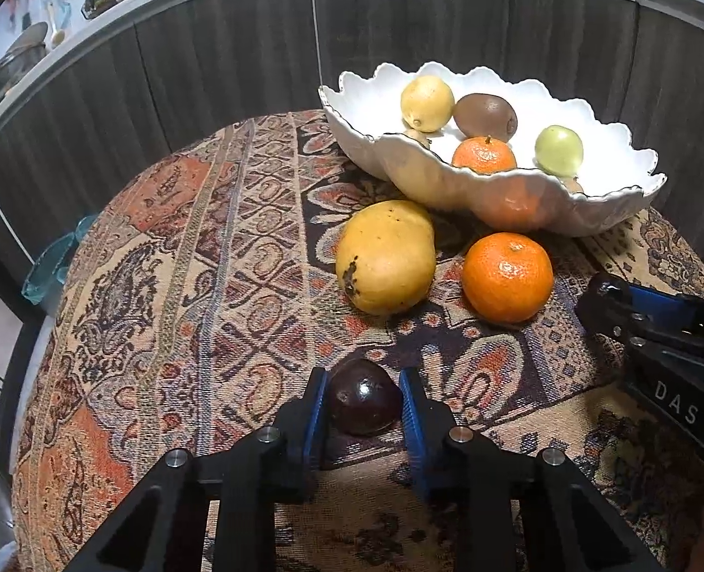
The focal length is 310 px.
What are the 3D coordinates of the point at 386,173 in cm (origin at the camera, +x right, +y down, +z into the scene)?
(1.9, -6.3, 16.5)

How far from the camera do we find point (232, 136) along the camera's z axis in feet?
1.072

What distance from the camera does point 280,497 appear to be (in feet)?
0.198

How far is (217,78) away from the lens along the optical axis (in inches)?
20.81

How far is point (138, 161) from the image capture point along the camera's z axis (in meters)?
0.626

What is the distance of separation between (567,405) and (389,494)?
0.087 m

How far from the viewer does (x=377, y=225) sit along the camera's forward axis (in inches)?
5.61

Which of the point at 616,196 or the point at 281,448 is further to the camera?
the point at 616,196

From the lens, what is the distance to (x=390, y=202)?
0.537 feet

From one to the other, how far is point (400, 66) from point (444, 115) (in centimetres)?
46.1

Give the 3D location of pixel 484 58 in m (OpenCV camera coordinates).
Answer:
(0.307, -0.548, 0.545)

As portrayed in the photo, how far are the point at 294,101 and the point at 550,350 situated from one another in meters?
0.697

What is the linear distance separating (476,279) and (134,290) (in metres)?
0.201

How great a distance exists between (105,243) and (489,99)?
1.190ft

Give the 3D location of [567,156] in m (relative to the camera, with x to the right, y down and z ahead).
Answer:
(0.180, -0.112, 0.199)

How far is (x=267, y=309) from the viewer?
0.152 meters

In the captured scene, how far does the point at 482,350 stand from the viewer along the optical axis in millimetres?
131

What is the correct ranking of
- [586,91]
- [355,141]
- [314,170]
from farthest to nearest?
[586,91] > [314,170] > [355,141]

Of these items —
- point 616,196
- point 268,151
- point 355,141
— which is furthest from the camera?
point 268,151

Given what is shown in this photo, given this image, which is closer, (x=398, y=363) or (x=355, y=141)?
(x=398, y=363)

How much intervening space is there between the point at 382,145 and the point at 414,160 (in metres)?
0.019

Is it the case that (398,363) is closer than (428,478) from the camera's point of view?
No

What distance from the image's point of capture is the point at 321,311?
0.494 feet
